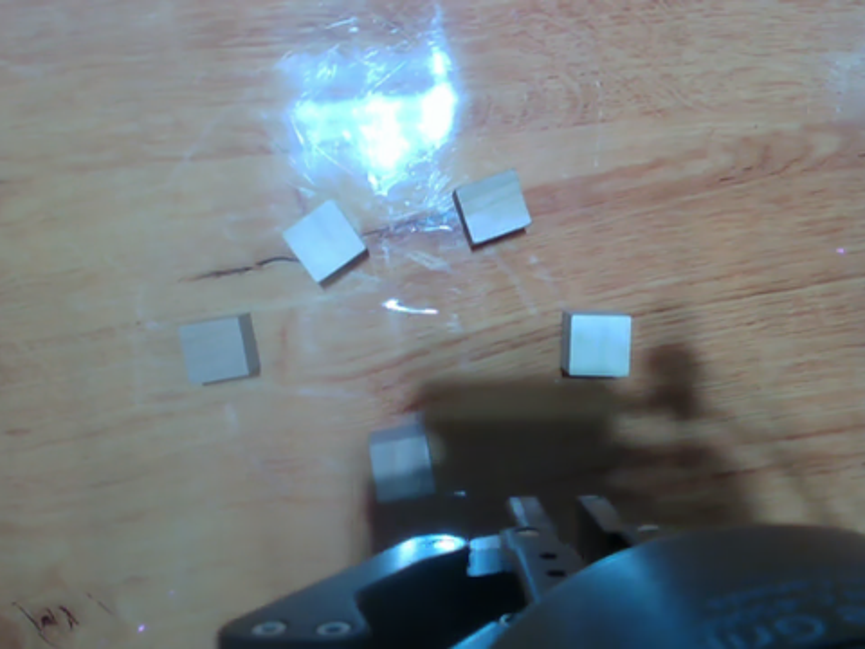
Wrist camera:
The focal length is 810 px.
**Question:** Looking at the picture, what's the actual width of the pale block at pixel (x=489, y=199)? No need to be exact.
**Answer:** Approx. 3 cm

